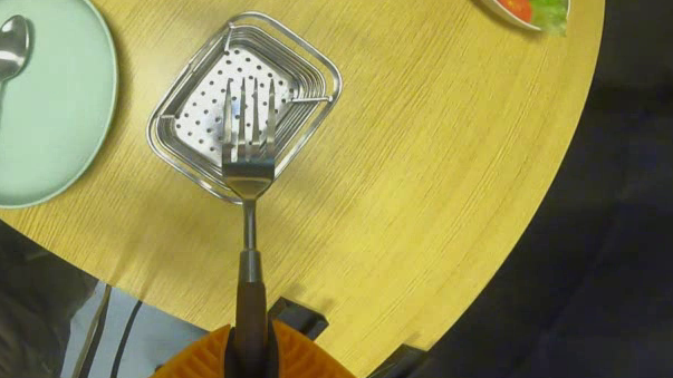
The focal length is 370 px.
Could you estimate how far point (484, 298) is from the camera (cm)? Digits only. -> 42.0
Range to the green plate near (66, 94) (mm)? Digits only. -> 219
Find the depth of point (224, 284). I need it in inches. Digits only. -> 12.3
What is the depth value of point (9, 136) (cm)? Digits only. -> 20.8
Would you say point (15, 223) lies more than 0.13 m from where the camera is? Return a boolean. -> True
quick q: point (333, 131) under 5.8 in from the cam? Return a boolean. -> False
